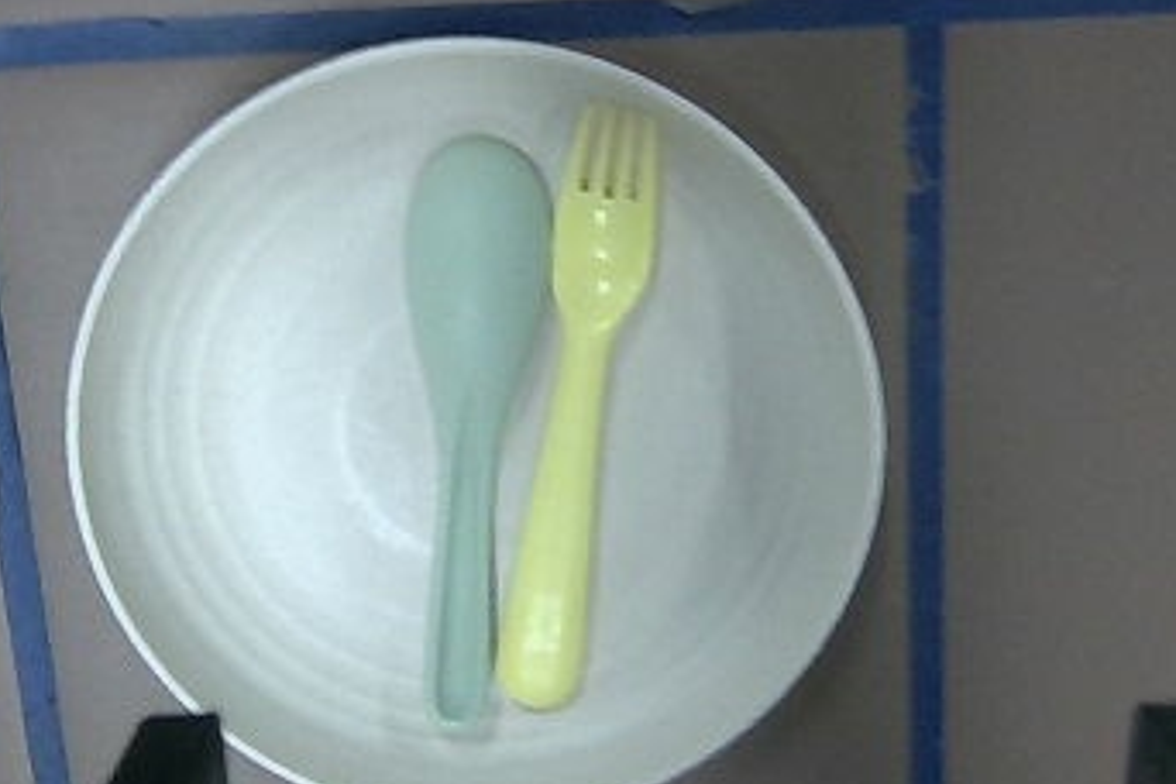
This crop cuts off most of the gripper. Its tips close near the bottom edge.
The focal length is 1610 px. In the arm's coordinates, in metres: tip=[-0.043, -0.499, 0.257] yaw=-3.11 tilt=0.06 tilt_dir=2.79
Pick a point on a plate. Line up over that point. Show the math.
Plate: at (245, 400)
Spot straight below the gripper: (569, 290)
Offset right in the picture ~ -0.084 m
Offset up in the picture ~ -0.028 m
Picture right, in the arm's axes = (cos(yaw), sin(yaw)) = (cos(-3.11), sin(-3.11)) = (-1.000, -0.032)
Picture up, in the arm's axes = (-sin(yaw), cos(yaw)) = (0.032, -1.000)
Move = offset right * picture right + offset up * picture up = -0.084 * (-1.000, -0.032) + (-0.028) * (0.032, -1.000) = (0.083, 0.031) m
New position = tip + move = (-0.043, -0.499) + (0.083, 0.031) = (0.040, -0.468) m
Length of the move = sqrt(0.083**2 + 0.031**2) = 0.089 m
Lined up before moving (within 0.02 m)? 0.089 >= 0.02, so no
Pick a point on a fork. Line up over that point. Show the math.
Fork: at (613, 177)
Spot straight below the gripper: (569, 290)
Offset right in the picture ~ 0.012 m
Offset up in the picture ~ 0.029 m
Picture right, in the arm's axes = (cos(yaw), sin(yaw)) = (cos(-3.11), sin(-3.11)) = (-1.000, -0.032)
Picture up, in the arm's axes = (-sin(yaw), cos(yaw)) = (0.032, -1.000)
Move = offset right * picture right + offset up * picture up = 0.012 * (-1.000, -0.032) + 0.029 * (0.032, -1.000) = (-0.011, -0.029) m
New position = tip + move = (-0.043, -0.499) + (-0.011, -0.029) = (-0.054, -0.528) m
Length of the move = sqrt((-0.011)**2 + (-0.029)**2) = 0.031 m
Lined up before moving (within 0.02 m)? 0.031 >= 0.02, so no
